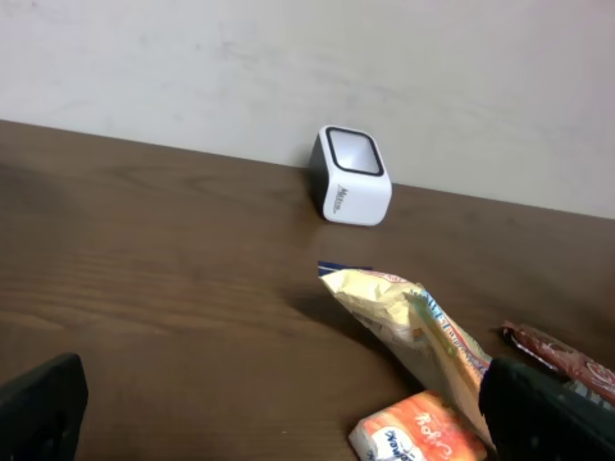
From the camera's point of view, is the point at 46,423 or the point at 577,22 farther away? the point at 577,22
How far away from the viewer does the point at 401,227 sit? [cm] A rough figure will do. 58 cm
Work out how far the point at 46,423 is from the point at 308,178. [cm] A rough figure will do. 56 cm
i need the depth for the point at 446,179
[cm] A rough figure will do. 73 cm
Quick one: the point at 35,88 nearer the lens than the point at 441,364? no
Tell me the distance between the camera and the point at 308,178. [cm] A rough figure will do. 62 cm
